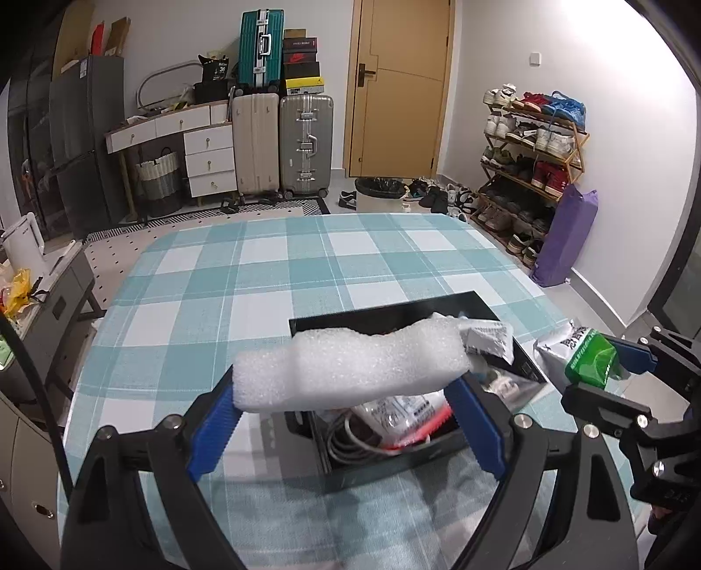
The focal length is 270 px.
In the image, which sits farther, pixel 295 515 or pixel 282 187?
pixel 282 187

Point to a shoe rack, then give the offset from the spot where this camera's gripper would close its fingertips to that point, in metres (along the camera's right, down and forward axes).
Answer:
(530, 167), offset (1.025, -0.740, 1.016)

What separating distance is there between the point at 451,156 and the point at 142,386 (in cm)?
261.7

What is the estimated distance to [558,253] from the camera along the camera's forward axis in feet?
3.336

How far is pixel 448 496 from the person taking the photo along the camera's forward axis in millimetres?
156

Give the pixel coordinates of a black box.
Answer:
(394, 472)

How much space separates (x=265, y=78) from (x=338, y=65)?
27.30 inches

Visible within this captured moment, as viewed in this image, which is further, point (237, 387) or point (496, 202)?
point (496, 202)

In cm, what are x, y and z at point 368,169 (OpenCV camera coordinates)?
(16.5, -106.6, 217.2)

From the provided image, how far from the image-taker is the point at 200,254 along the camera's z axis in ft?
1.265

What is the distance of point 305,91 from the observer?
1.368 m

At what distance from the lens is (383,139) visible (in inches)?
80.15

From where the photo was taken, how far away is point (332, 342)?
0.098m

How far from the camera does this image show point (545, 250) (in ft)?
3.577

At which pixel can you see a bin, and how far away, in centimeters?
(379, 191), 115.8 centimeters

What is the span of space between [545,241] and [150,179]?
7.773 feet

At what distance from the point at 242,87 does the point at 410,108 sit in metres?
1.399

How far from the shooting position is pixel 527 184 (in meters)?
1.139

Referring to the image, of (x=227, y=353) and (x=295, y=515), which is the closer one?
(x=295, y=515)

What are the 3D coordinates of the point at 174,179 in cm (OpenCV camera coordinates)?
(-119.2, -77.2, 144.0)
